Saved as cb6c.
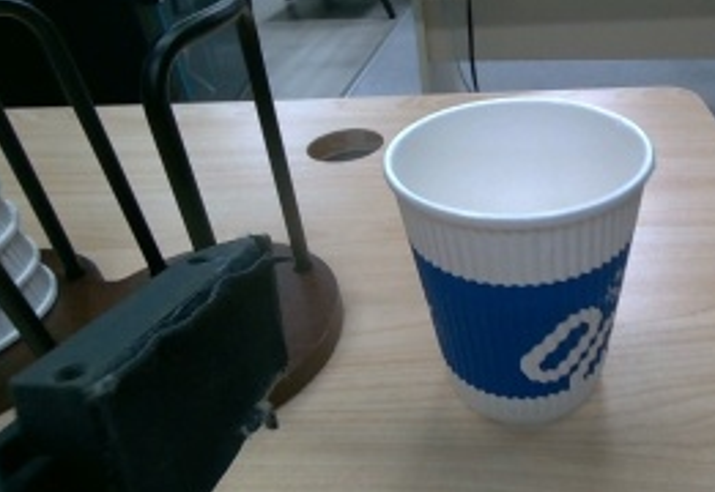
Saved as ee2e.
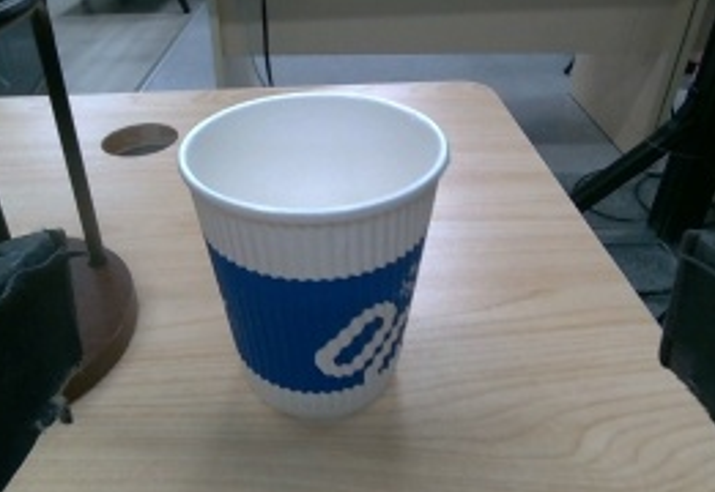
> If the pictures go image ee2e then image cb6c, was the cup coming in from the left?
yes
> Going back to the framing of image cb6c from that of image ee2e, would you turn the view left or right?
left
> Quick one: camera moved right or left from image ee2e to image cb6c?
left
